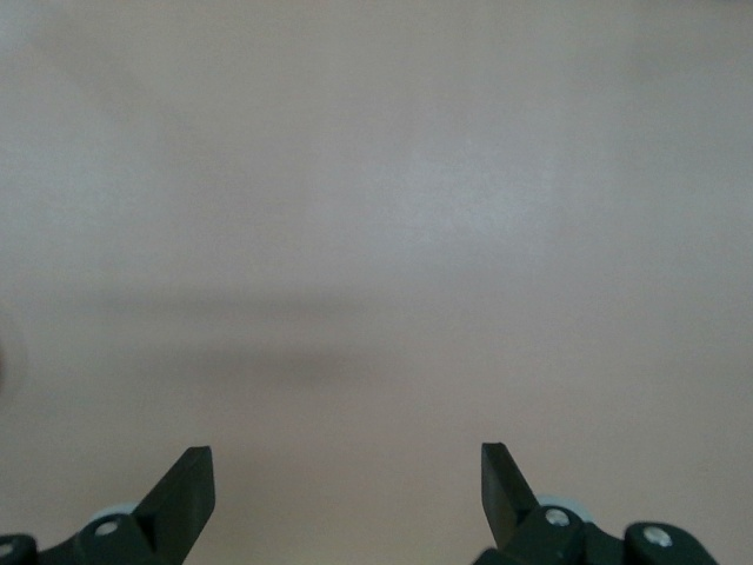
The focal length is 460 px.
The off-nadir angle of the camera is 5°.
